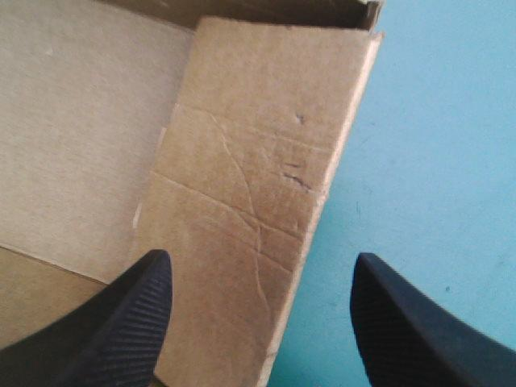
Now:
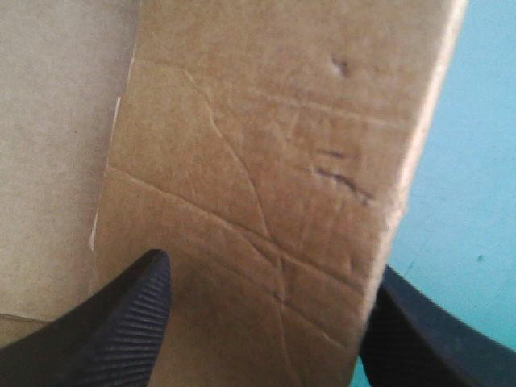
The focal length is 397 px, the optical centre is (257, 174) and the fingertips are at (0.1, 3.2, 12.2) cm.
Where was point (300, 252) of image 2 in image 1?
[271, 221]
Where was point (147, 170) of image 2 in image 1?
[179, 175]
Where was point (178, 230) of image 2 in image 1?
[197, 212]
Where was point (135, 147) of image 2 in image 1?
[173, 160]
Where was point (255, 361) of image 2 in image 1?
[239, 289]
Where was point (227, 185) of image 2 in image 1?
[231, 184]
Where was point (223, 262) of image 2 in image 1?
[224, 231]
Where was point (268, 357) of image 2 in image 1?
[248, 285]
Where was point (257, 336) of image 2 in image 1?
[242, 274]
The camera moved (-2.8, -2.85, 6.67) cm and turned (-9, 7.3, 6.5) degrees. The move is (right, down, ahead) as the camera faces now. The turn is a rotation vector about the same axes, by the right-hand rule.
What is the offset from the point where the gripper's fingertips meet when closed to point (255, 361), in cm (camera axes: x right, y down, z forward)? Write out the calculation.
In image 1: (239, 289)
Lens distortion: small
Without the rotation = (239, 289) rotated by (9, -7.3, -6.5) degrees = (199, 229)
Parallax in y = 229 - 361 = -132 px
Pixels from centre = 229 - 174 = 55 px
Depth = (focal length * move down - pixels from centre * move ahead) / parallax = (397 * (-2.85) - 55 * 6.67) / (-132) = (-1131.45 - 366.85) / (-132) = -1498.3 / (-132) = 11.4 cm
Right of the camera = (x - centre x) * depth / focal length = (255 - 257) * 11.4 / 397 = -0.1 cm
Down from the camera = (y - centre y) * depth / focal length = (361 - 174) * 11.4 / 397 = 5.4 cm
Offset = (right, down, depth) - fingertips = (-0.1, 5.4, 11.4) - (0.1, 3.2, 12.2) = (-0.2, 2.2, -0.8) cm
If I closed now, would that point be between the fingertips? maybe
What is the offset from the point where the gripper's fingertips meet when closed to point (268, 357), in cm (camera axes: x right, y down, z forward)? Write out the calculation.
In image 1: (248, 285)
Lens distortion: small
Without the rotation = (248, 285) rotated by (9, -7.3, -6.5) degrees = (207, 224)
Parallax in y = 224 - 357 = -133 px
Pixels from centre = 224 - 174 = 50 px
Depth = (focal length * move down - pixels from centre * move ahead) / parallax = (397 * (-2.85) - 50 * 6.67) / (-133) = (-1131.45 - 333.5) / (-133) = -1464.95 / (-133) = 11.0 cm
Right of the camera = (x - centre x) * depth / focal length = (268 - 257) * 11.0 / 397 = 0.3 cm
Down from the camera = (y - centre y) * depth / focal length = (357 - 174) * 11.0 / 397 = 5.1 cm
Offset = (right, down, depth) - fingertips = (0.3, 5.1, 11.0) - (0.1, 3.2, 12.2) = (0.2, 1.9, -1.2) cm
If I closed now, would that point be between the fingertips? maybe
